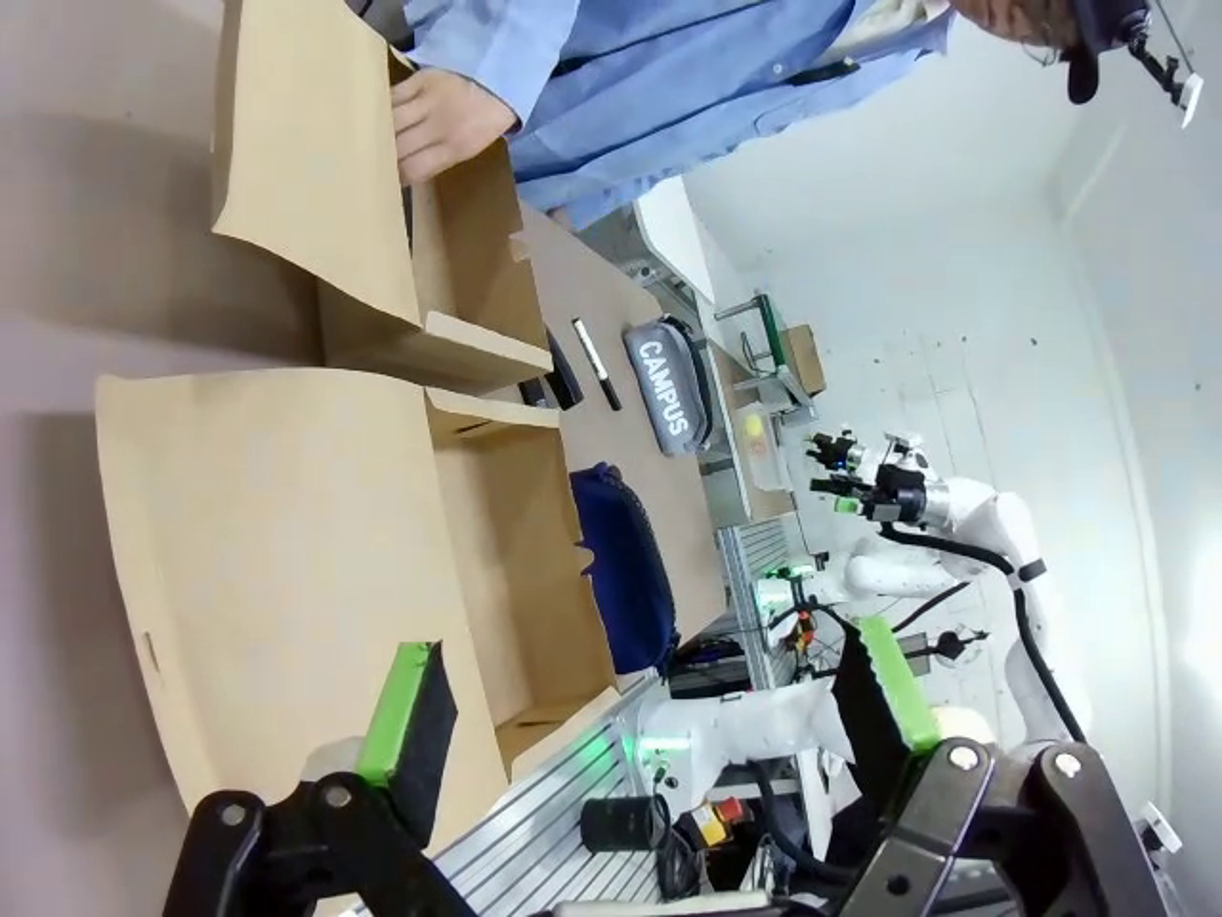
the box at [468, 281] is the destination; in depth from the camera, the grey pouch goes closer
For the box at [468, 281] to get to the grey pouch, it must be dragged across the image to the right.
